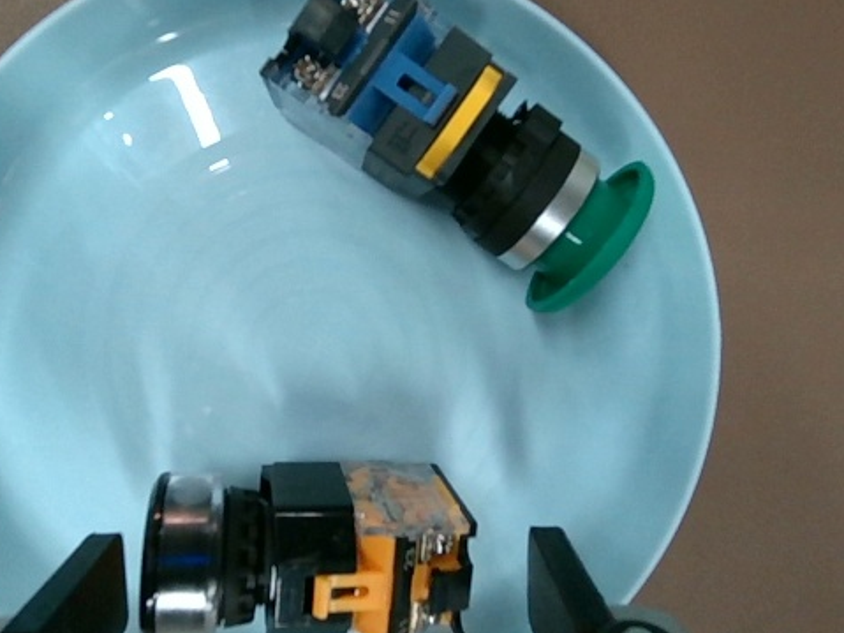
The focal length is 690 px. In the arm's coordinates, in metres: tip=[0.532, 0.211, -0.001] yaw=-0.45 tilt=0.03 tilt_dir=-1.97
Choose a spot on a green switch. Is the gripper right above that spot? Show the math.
Green switch: at (457, 140)
Going straight down, the gripper lands at: (330, 544)
Gap right in the picture ~ 0.028 m
Gap up in the picture ~ 0.094 m
Picture right, in the arm's axes = (cos(yaw), sin(yaw)) = (cos(-0.45), sin(-0.45)) = (0.900, -0.435)
Picture up, in the arm's axes = (-sin(yaw), cos(yaw)) = (0.435, 0.900)
Move = gap right * picture right + gap up * picture up = 0.028 * (0.900, -0.435) + 0.094 * (0.435, 0.900) = (0.066, 0.072) m
New position = tip + move = (0.532, 0.211) + (0.066, 0.072) = (0.598, 0.283) m
Distance to move = sqrt(0.066**2 + 0.072**2) = 0.098 m
Lined up (within 0.02 m)? 0.098 >= 0.02, so no
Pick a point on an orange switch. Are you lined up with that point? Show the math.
Orange switch: at (307, 563)
Going straight down, the gripper lands at: (330, 544)
Gap right in the picture ~ -0.003 m
Gap up in the picture ~ 0.010 m (measured parallel to the ground, though from here the point appears below the landing spot)
Picture right, in the arm's axes = (cos(yaw), sin(yaw)) = (cos(-0.45), sin(-0.45)) = (0.900, -0.435)
Picture up, in the arm's axes = (-sin(yaw), cos(yaw)) = (0.435, 0.900)
Move = gap right * picture right + gap up * picture up = -0.003 * (0.900, -0.435) + 0.010 * (0.435, 0.900) = (0.002, 0.010) m
New position = tip + move = (0.532, 0.211) + (0.002, 0.010) = (0.534, 0.221) m
Distance to move = sqrt(0.002**2 + 0.010**2) = 0.010 m
Lined up (within 0.02 m)? 0.010 < 0.02, so yes
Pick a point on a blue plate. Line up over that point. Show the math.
Blue plate: at (18, 314)
Going straight down, the gripper lands at: (330, 544)
Gap right in the picture ~ -0.075 m
Gap up in the picture ~ 0.057 m
Picture right, in the arm's axes = (cos(yaw), sin(yaw)) = (cos(-0.45), sin(-0.45)) = (0.900, -0.435)
Picture up, in the arm's axes = (-sin(yaw), cos(yaw)) = (0.435, 0.900)
Move = gap right * picture right + gap up * picture up = -0.075 * (0.900, -0.435) + 0.057 * (0.435, 0.900) = (-0.043, 0.084) m
New position = tip + move = (0.532, 0.211) + (-0.043, 0.084) = (0.489, 0.295) m
Distance to move = sqrt((-0.043)**2 + 0.084**2) = 0.094 m
Lined up before the move (within 0.02 m)? 0.094 >= 0.02, so no
